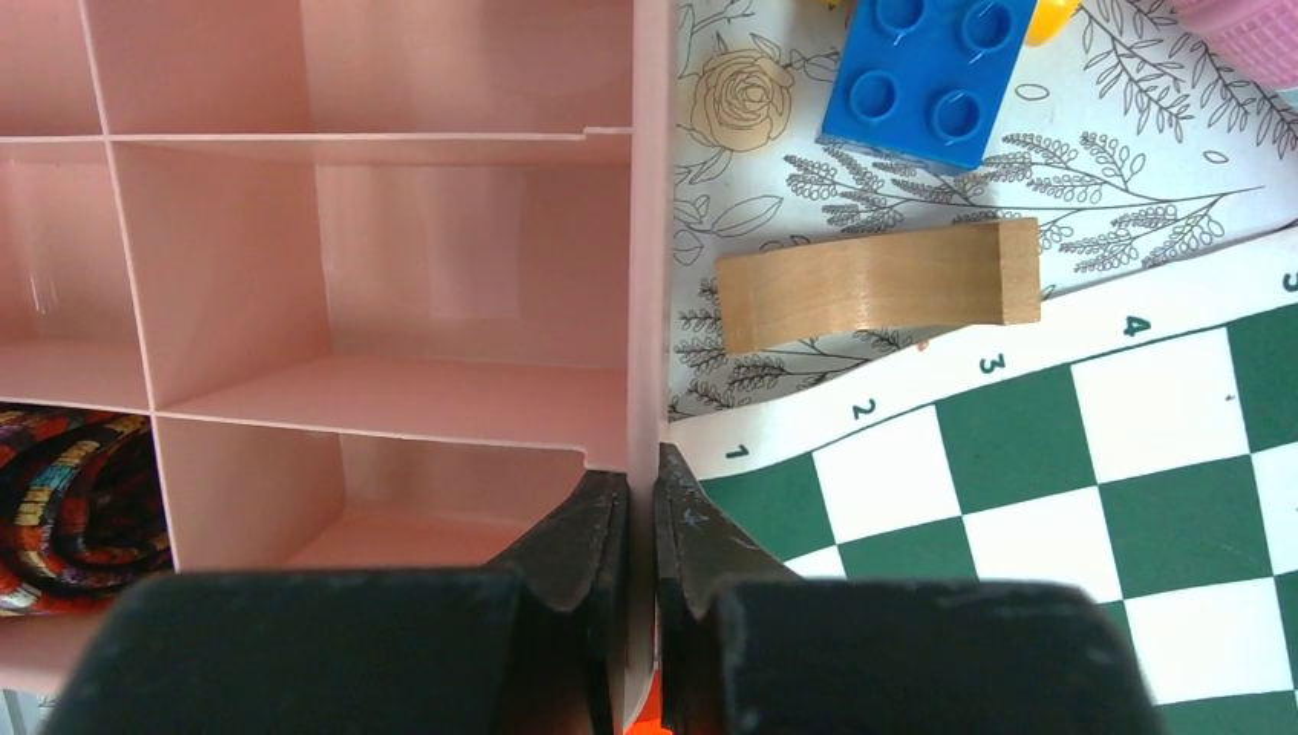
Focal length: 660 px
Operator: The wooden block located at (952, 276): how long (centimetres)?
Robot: 7.4 cm
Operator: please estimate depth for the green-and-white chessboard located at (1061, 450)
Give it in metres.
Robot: 0.182 m
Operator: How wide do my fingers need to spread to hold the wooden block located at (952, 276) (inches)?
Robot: 0.9 in
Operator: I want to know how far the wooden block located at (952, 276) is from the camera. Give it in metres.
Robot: 0.162 m
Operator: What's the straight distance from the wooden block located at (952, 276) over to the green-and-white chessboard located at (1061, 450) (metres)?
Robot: 0.064 m
